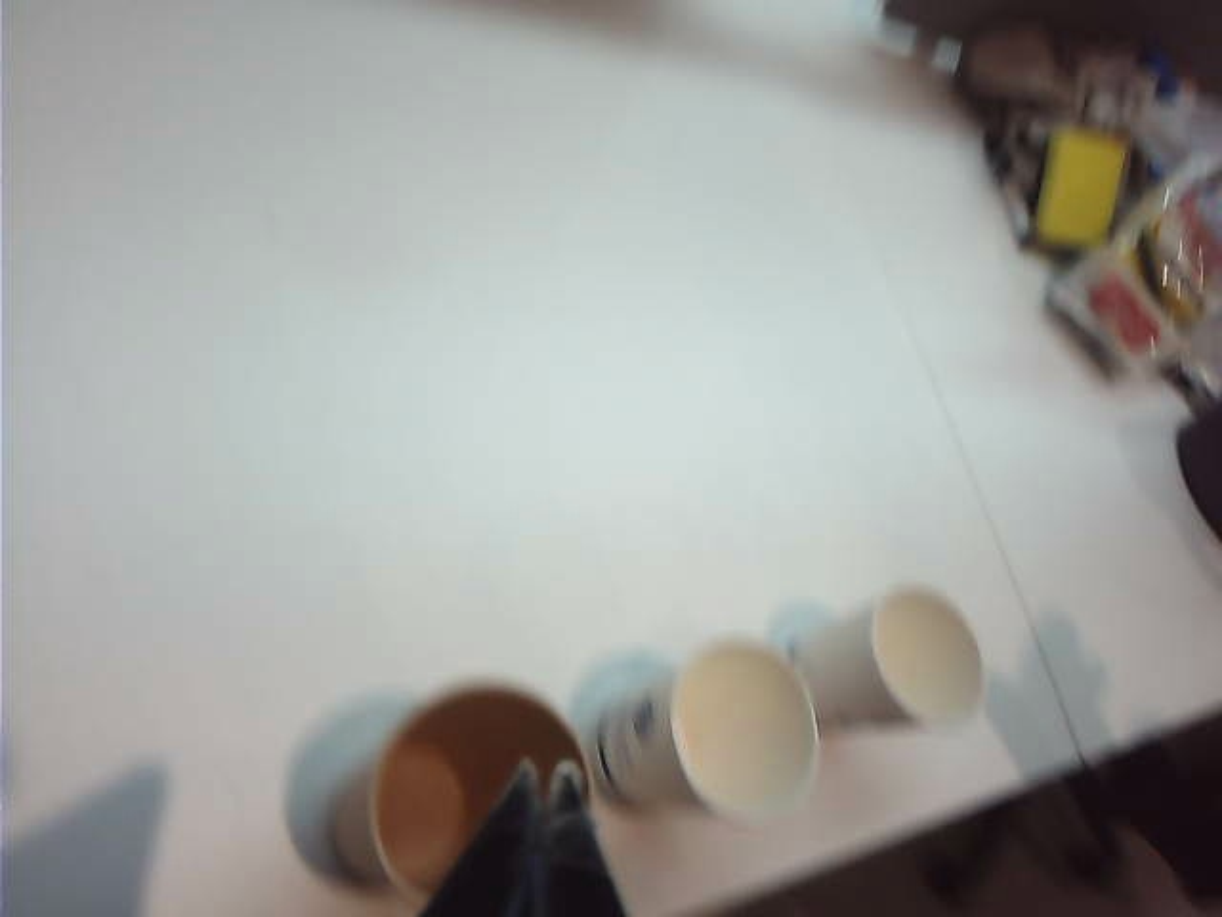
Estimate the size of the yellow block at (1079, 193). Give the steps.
Physical size ≈ 10.6 cm
Opposite edges: (1069, 244), (1092, 130)
Apparent size = √((1092 - 1069)² + (244 - 130)²) = 116 px
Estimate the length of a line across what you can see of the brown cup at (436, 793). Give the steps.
Physical size ≈ 9.5 cm
Opposite edges: (346, 863), (549, 707)
Apparent size = √((549 - 346)² + (863 - 707)²) = 256 px
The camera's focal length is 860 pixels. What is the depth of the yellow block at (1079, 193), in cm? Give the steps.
Distance = focal length × physical size / apparent size = 860 × 10.6 / 116 = 78.6 cm
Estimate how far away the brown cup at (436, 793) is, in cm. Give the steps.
Distance = focal length × physical size / apparent size = 860 × 9.5 / 256 = 31.9 cm
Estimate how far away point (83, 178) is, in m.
0.392
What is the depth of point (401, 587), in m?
0.384
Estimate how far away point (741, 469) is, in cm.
52.3
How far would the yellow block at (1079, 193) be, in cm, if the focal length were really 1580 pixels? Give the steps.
Distance = focal length × physical size / apparent size = 1580 × 10.6 / 116 = 144.4 cm
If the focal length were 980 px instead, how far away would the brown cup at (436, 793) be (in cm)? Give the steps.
Distance = focal length × physical size / apparent size = 980 × 9.5 / 256 = 36.4 cm
